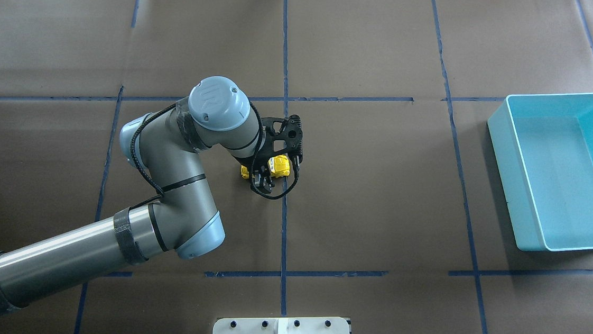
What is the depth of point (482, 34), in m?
0.975
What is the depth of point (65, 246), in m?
0.490
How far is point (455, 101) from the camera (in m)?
0.899
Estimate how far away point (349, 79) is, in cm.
92.2
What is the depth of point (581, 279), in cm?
76.1
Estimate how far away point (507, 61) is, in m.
0.940
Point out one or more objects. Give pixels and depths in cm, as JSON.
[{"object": "turquoise plastic bin", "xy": [563, 160], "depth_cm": 83.9}]
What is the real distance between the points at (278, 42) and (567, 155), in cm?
73.4
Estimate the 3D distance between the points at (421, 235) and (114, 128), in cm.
73.4
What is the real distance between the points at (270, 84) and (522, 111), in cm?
59.9
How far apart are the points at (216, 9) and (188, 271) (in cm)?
65.9
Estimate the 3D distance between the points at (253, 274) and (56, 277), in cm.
37.1
